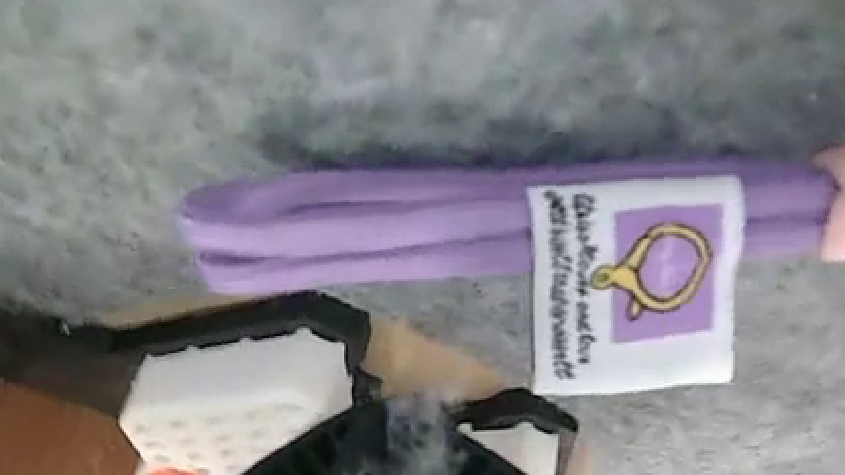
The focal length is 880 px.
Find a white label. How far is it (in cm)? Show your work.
Position in the image: (633, 258)
Edges: (635, 181), (641, 389)
Span in pixels = √((641 − 635)² + (389 − 181)²) = 208 px
True span ≈ 3.2 cm
Distance from the camera = focal length × true span / span in pixels = 880 × 3.2 / 208 = 13.5 cm
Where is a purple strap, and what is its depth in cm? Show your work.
Position in the image: (297, 230)
Edges: (504, 168), (512, 274)
Span in pixels = √((512 − 504)² + (274 − 168)²) = 106 px
True span ≈ 1.6 cm
Distance from the camera = focal length × true span / span in pixels = 880 × 1.6 / 106 = 13.3 cm
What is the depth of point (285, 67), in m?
0.125
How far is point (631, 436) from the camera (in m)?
0.197
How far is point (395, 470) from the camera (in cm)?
11.6
